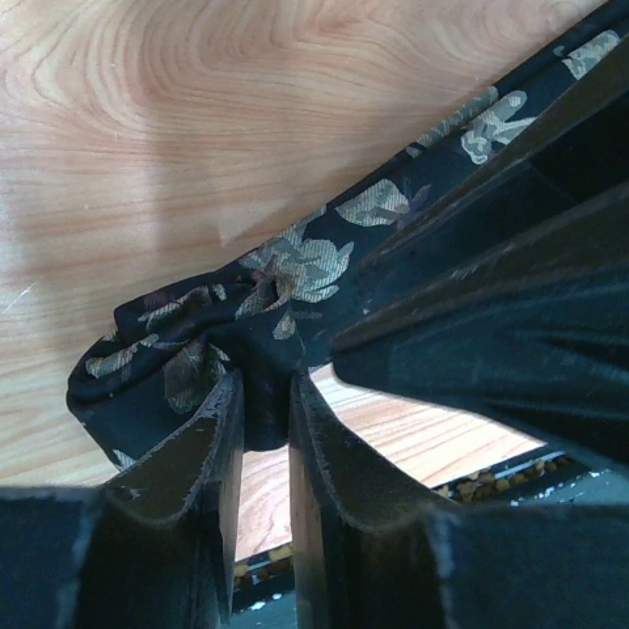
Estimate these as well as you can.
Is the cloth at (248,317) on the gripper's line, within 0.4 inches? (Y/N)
N
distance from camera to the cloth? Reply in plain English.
Approximately 5.4 inches.
